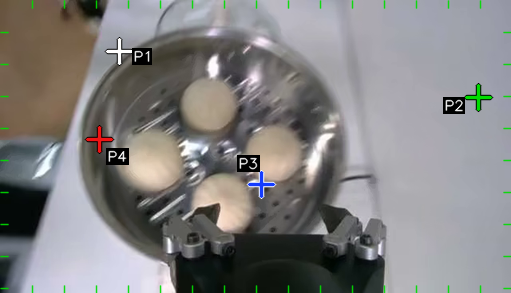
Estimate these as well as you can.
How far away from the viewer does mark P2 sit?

68.3 cm

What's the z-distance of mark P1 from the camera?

58.2 cm

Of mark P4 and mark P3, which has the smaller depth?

Mark P4

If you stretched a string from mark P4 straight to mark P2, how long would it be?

85.6 cm

